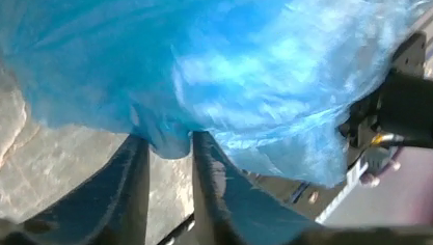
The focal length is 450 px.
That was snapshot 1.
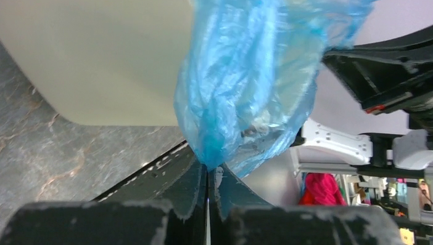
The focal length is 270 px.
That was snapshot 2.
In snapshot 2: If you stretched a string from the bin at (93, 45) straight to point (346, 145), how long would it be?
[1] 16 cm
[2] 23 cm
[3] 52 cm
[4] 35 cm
[3]
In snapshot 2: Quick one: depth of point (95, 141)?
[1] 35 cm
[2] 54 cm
[1]
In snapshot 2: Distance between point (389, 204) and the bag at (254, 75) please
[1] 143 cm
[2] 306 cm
[1]
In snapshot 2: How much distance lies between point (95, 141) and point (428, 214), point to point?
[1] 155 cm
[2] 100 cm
[2]
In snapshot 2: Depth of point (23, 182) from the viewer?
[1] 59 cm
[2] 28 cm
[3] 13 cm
[2]
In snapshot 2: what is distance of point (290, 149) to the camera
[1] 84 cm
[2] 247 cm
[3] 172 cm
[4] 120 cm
[1]
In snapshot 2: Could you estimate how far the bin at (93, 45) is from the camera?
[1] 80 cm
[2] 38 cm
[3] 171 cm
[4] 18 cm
[4]
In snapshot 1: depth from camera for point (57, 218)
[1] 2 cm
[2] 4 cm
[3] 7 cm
[3]
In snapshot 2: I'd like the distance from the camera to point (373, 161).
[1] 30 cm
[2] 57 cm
[2]
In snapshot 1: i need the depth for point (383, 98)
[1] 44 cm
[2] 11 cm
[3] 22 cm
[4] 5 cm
[1]
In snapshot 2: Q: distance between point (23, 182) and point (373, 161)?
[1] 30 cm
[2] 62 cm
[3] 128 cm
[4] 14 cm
[2]
